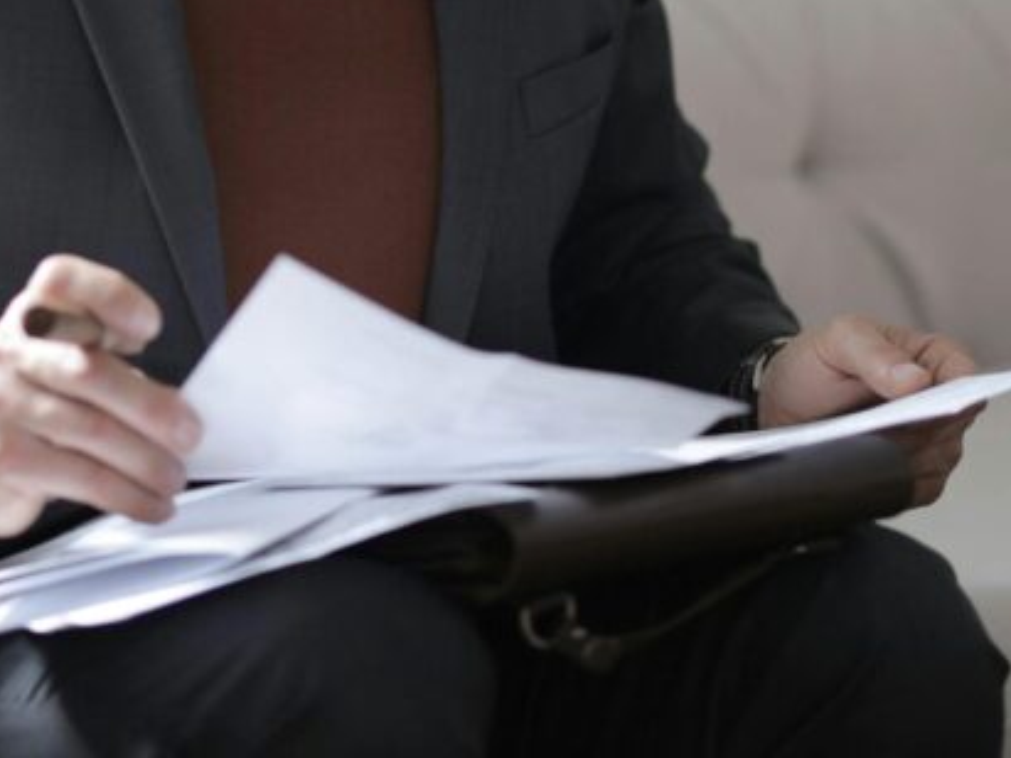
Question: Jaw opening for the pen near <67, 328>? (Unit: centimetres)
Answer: 1.3 cm

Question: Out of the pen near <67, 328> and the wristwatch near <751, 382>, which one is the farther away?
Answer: The wristwatch

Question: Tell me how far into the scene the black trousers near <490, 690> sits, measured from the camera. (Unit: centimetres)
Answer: 184.0 cm

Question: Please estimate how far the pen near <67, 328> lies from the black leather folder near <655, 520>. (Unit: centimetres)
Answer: 27.4 cm

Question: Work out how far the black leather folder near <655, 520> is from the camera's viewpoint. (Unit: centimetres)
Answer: 181.1 cm

